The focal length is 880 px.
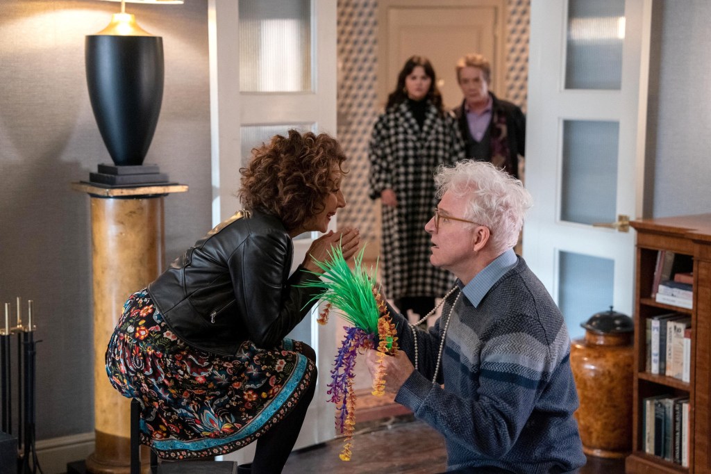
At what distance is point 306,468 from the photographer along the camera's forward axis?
3.65 metres

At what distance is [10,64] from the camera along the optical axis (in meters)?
3.33

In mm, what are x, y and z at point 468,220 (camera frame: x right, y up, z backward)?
(288, 42, -2234)

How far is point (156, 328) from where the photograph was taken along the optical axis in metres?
2.61

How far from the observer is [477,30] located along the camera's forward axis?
8055 millimetres

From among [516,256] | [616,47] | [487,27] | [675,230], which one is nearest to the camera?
[516,256]

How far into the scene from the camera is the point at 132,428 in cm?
271

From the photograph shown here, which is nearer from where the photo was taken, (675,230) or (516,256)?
(516,256)

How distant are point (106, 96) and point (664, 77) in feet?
7.61

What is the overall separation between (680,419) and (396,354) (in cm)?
182

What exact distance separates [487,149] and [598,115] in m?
0.83

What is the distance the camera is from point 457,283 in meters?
2.36

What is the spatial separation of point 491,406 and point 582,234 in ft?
7.40

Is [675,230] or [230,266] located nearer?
[230,266]

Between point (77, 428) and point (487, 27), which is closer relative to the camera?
point (77, 428)

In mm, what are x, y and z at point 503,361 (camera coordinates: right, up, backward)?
(341, -285, -2016)

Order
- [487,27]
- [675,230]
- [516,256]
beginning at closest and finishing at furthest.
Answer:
[516,256] → [675,230] → [487,27]

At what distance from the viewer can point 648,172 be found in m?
3.82

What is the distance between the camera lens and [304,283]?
2.62 metres

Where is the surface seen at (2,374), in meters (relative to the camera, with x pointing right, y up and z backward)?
(-1.31, -0.51, -3.24)

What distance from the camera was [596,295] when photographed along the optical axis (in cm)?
412

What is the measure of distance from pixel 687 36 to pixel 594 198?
0.83 metres

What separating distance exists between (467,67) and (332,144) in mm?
2338
